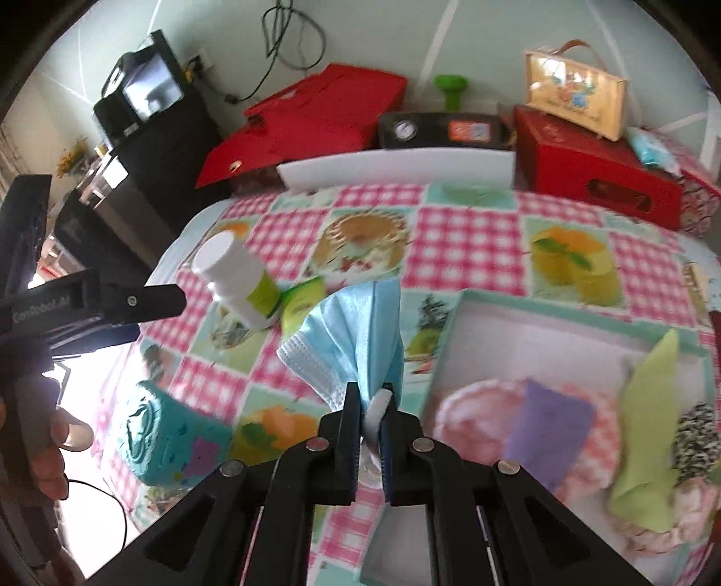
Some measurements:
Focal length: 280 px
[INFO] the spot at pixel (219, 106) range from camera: 23.2 inches
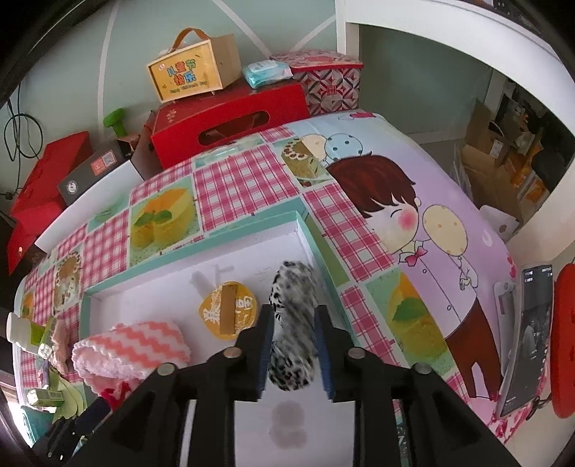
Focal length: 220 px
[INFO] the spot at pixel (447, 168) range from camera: 35.0 inches
